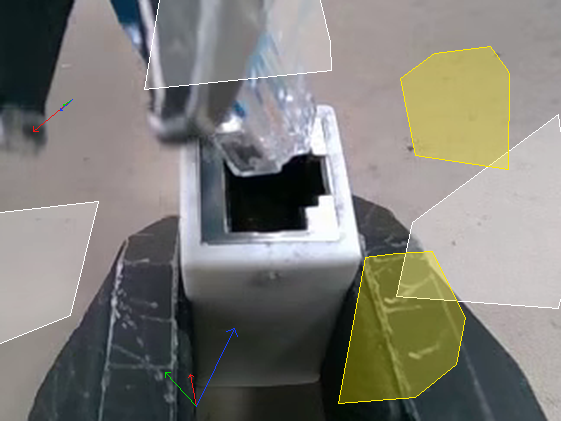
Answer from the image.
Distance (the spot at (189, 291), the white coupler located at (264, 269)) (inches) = 0.3
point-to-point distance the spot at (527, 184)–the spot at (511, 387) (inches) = 2.1
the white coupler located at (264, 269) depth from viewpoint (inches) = 2.7
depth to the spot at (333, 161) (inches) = 3.0
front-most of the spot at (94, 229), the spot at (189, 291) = spot at (189, 291)
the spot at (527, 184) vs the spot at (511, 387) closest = spot at (511, 387)
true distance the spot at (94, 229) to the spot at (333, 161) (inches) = 1.8
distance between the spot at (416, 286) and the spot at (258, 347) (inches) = 0.8
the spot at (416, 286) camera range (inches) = 2.8
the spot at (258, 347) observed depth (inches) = 3.2
